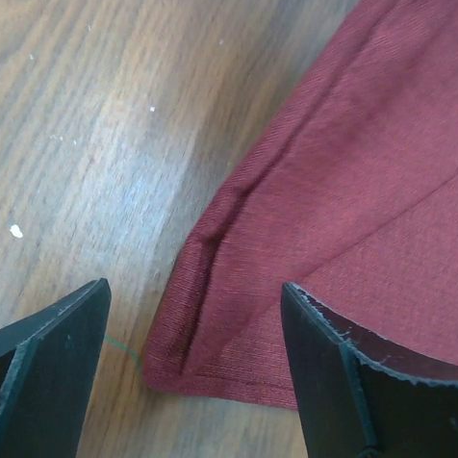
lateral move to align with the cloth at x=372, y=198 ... Right by 9.6 centimeters.
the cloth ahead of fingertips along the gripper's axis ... 6.9 centimeters.
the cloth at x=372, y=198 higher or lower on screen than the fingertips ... Higher.
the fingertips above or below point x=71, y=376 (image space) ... Above.
